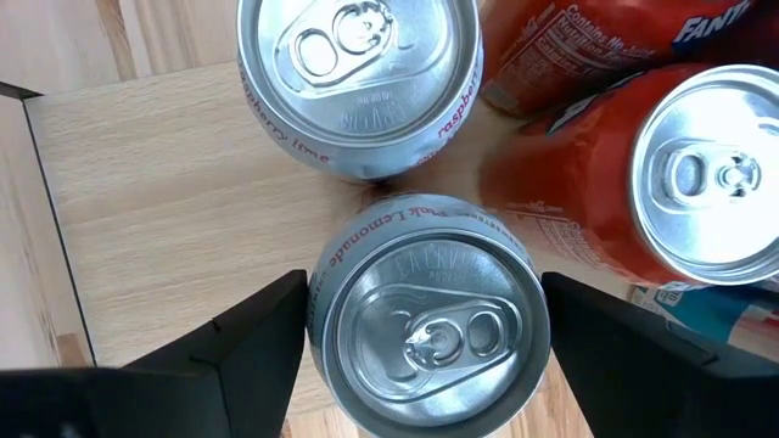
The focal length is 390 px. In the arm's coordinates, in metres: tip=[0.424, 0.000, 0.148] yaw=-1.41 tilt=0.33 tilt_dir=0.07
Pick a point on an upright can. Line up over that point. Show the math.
Upright can: at (426, 315)
Going straight down, the gripper lands at: (435, 285)
Error right in the image ≈ -0.004 m
Error up in the image ≈ -0.003 m
Image right, in the arm's axes = (cos(yaw), sin(yaw)) = (cos(-1.41), sin(-1.41)) = (0.160, -0.987)
Image up, in the arm's axes = (-sin(yaw), cos(yaw)) = (0.987, 0.160)
Move = error right × image right + error up × image up = -0.004 × (0.160, -0.987) + (-0.003) × (0.987, 0.160) = (-0.004, 0.003) m
Goal = tip + move = (0.424, 0.000) + (-0.004, 0.003) = (0.420, 0.003) m
Length of the move = √((-0.004)² + 0.003²) = 0.005 m
Already lined up (within 0.02 m)? 0.005 < 0.02, so yes
